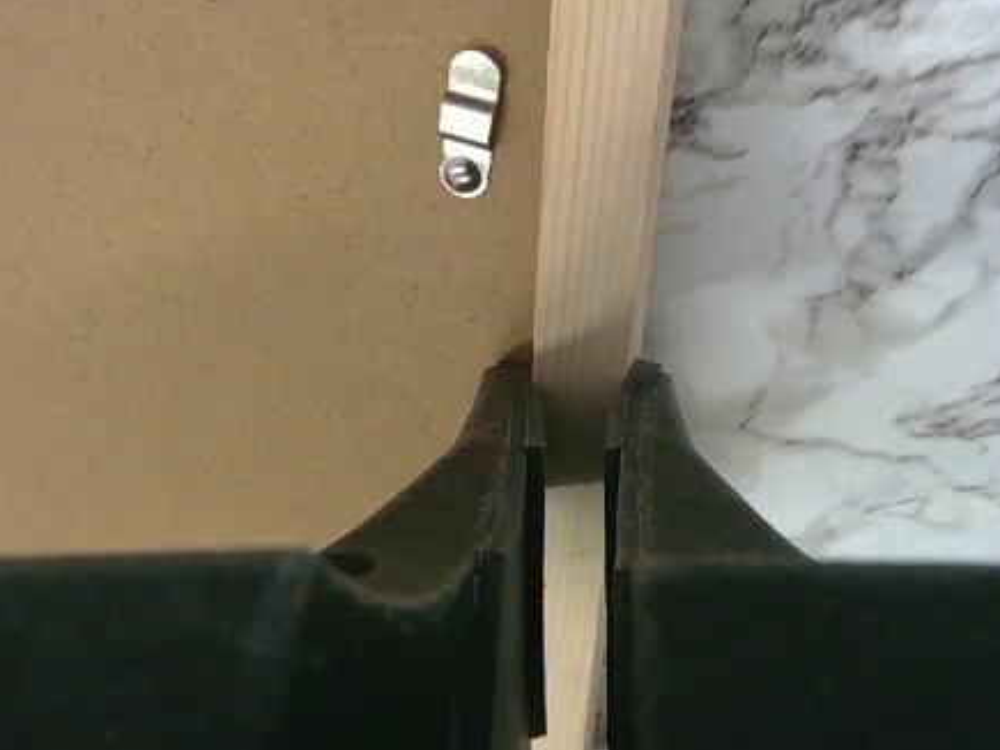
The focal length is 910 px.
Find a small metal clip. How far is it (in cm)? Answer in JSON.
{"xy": [474, 77], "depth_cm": 15.0}
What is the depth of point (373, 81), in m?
0.152
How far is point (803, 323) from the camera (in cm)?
17.4
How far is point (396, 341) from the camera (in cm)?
17.4
